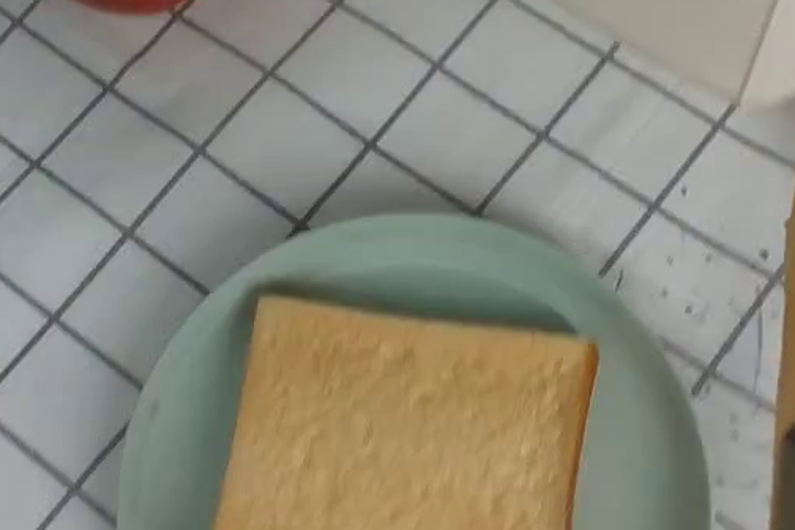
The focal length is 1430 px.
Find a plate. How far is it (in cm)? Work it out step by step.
Pixel: (423, 267)
Endpoints: (122, 469), (704, 469)
Size in pixels = 704 − 122 = 582 px
Physical size ≈ 19.3 cm
Depth = focal length × physical size / size in pixels = 1430 × 19.3 / 582 = 47.4 cm
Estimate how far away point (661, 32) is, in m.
0.48
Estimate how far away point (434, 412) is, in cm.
44.7
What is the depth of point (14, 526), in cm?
49.7
